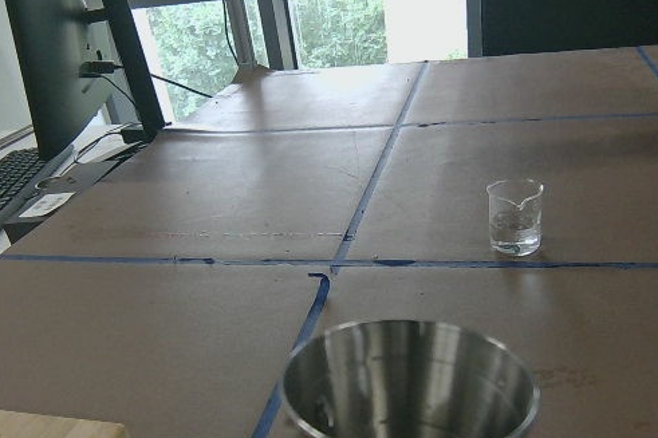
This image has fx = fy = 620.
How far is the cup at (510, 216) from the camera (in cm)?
54.7
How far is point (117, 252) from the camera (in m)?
0.681
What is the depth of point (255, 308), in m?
0.551
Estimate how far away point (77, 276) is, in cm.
64.2
